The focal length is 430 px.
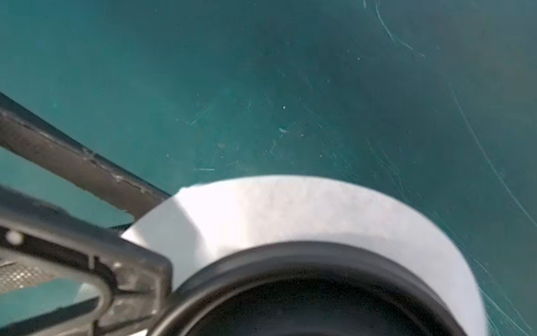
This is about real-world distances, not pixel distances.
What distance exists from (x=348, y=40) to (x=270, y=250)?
0.21 m

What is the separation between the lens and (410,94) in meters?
0.28

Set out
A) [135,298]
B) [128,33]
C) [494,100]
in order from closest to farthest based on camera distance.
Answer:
[135,298] < [494,100] < [128,33]

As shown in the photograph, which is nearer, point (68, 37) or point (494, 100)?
point (494, 100)

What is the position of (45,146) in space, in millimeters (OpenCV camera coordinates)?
(-68, -5, 140)

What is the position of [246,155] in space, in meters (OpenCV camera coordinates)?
(-0.013, -0.006, 0.285)

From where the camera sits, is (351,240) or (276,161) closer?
(351,240)

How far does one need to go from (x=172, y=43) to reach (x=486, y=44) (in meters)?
0.20

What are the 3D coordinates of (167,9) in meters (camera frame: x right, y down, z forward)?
(-0.065, -0.093, 0.301)

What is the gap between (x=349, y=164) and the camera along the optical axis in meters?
0.28

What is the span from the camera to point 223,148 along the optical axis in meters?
0.29

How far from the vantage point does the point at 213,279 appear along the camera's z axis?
9.6 centimetres

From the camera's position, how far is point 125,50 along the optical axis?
30.2 cm

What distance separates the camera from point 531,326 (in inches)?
9.90

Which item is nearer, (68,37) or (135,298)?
(135,298)

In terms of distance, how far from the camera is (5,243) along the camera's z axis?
3.52 inches

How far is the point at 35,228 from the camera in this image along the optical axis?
8.8 cm

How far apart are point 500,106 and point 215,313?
24.3 cm

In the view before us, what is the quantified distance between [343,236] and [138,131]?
216 millimetres

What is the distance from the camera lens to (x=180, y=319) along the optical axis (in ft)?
0.32

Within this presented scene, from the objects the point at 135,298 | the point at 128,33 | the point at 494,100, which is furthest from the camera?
the point at 128,33

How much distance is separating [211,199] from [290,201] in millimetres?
20
